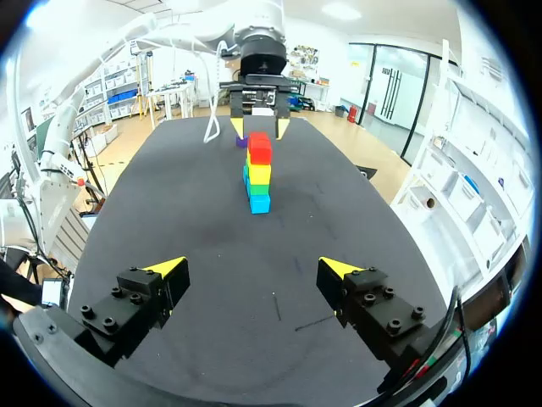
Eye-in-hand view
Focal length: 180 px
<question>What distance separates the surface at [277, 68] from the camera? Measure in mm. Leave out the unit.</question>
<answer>225</answer>
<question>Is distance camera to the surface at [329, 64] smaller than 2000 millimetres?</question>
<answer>No.</answer>
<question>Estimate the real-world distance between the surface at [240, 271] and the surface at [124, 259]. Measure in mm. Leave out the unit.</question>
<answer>193</answer>
